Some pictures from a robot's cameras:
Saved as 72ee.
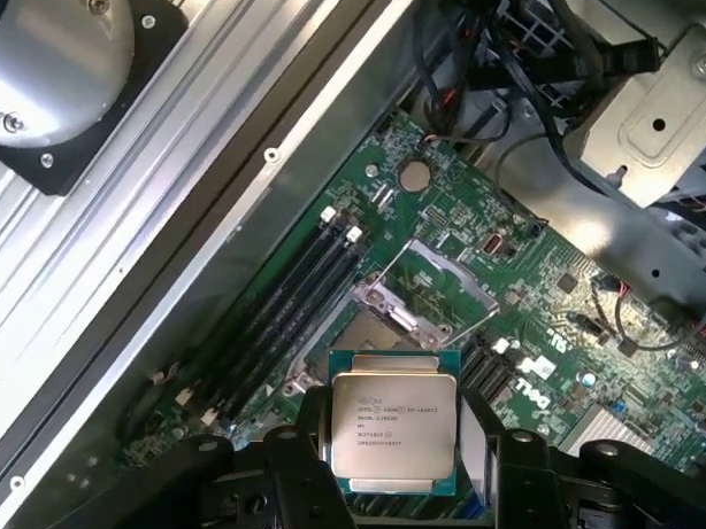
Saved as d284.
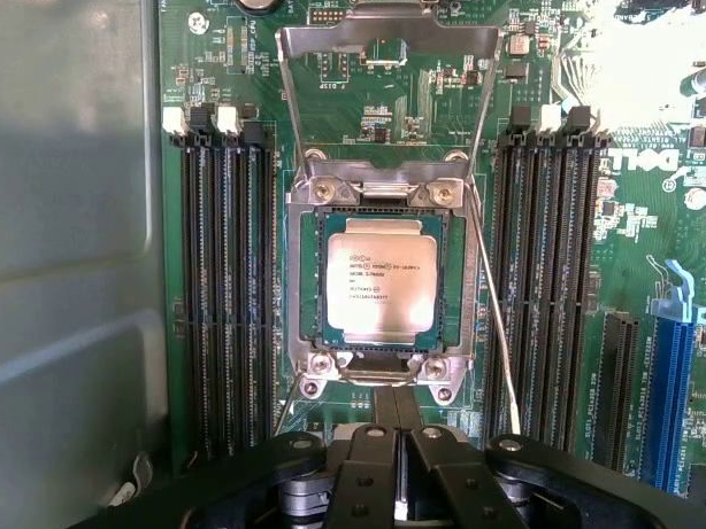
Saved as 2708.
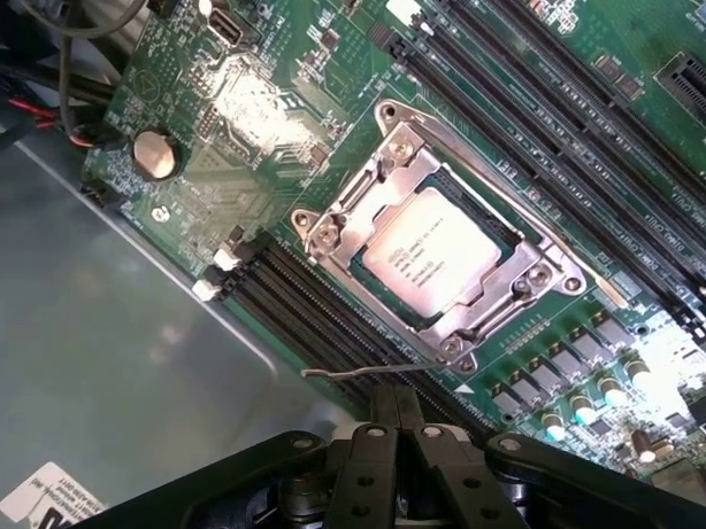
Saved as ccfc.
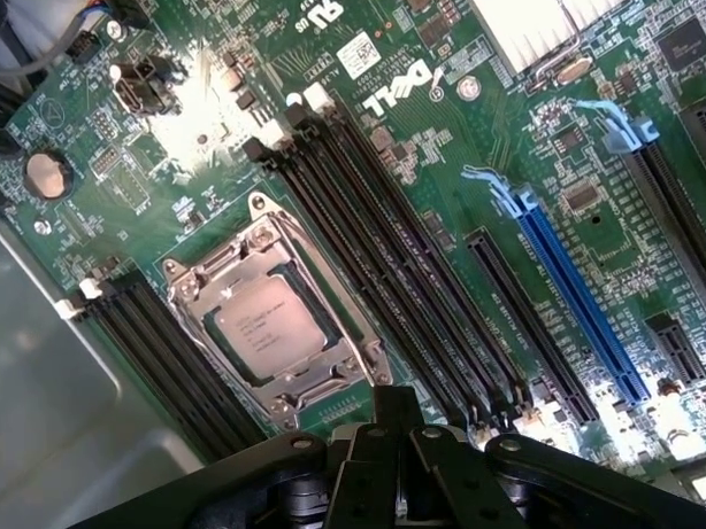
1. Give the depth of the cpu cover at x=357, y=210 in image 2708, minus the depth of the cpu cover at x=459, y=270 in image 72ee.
-11.9 centimeters
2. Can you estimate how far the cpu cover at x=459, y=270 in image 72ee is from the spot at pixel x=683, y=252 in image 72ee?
15.7 centimeters
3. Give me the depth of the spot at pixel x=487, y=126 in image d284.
17.4 centimeters
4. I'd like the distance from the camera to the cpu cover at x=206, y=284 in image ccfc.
20.2 centimeters
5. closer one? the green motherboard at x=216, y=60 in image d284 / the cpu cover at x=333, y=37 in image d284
the cpu cover
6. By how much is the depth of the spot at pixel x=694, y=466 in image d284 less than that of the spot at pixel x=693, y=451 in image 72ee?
10.7 centimeters
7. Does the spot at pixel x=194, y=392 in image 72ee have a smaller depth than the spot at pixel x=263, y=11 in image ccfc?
no
